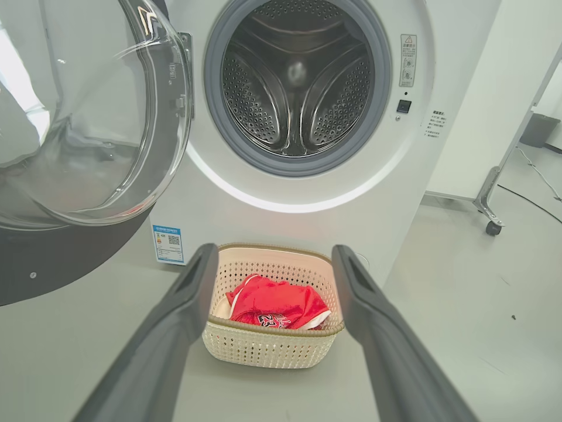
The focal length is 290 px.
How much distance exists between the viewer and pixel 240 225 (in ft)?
2.133

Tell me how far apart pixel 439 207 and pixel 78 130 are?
133.3 cm

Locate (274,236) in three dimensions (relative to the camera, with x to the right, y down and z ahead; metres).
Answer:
(-0.016, 0.061, 0.664)

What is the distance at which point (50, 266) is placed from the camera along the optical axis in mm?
334

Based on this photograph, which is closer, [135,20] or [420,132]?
[135,20]

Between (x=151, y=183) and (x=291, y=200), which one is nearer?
(x=151, y=183)

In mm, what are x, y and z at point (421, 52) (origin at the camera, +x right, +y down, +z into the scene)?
(228, -257, 477)

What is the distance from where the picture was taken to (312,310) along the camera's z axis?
0.545 meters

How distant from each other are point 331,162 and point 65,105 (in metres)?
0.429

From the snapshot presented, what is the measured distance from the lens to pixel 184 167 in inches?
22.88

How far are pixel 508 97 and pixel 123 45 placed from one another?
1250 millimetres

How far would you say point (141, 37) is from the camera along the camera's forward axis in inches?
14.95

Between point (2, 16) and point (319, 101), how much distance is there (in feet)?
2.370

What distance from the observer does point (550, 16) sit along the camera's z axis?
92.1cm

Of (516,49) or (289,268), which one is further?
(516,49)

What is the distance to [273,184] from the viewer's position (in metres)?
0.603

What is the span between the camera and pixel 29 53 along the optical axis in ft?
0.894

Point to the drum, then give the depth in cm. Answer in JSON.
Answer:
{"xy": [298, 88], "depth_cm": 83.8}
